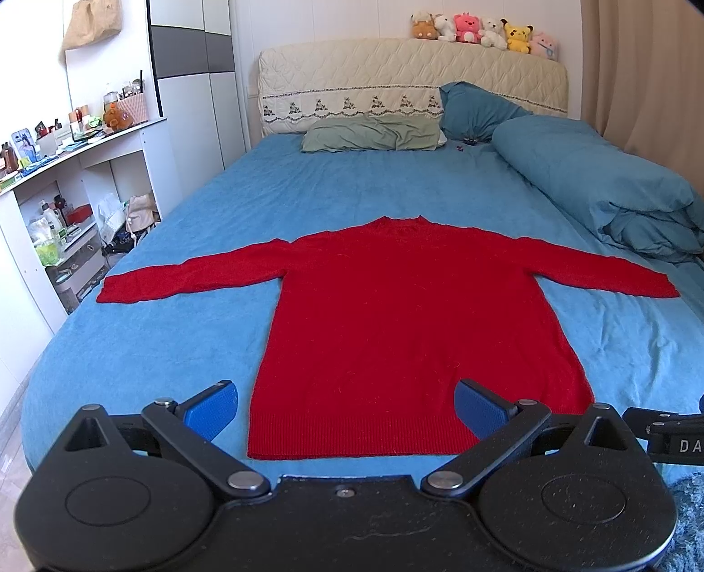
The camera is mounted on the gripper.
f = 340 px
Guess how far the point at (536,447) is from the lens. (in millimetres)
Roughly 83 mm.
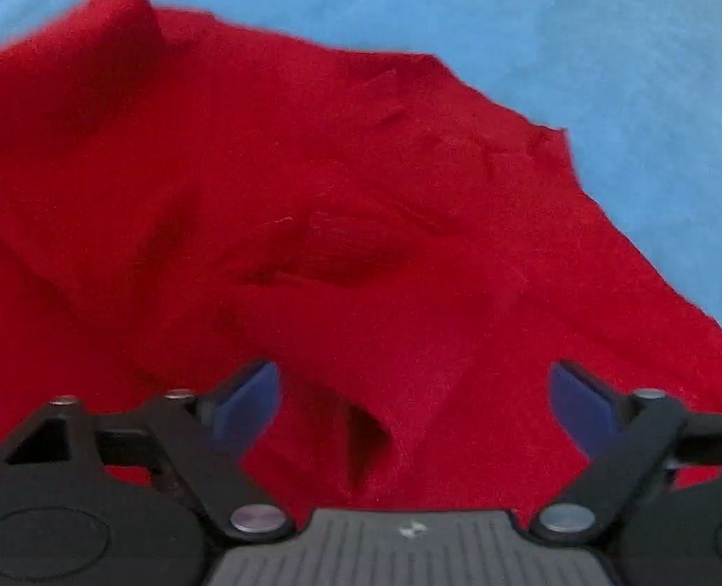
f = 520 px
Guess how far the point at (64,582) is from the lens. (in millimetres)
Roughly 46 mm.
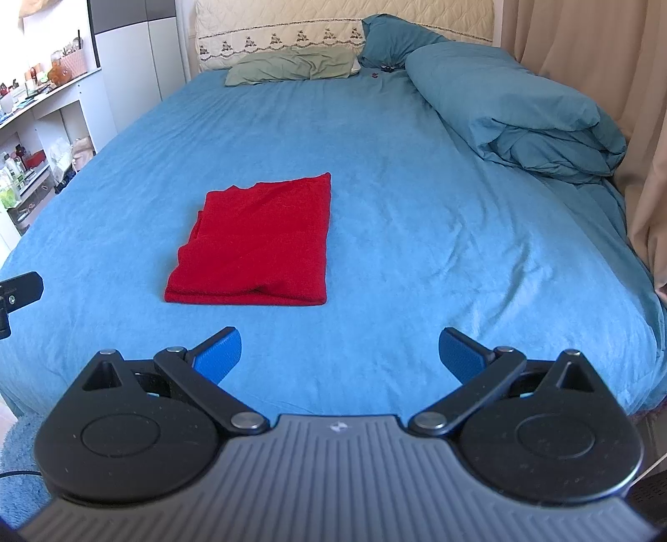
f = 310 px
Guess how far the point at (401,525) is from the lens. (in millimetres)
Roughly 35 mm.
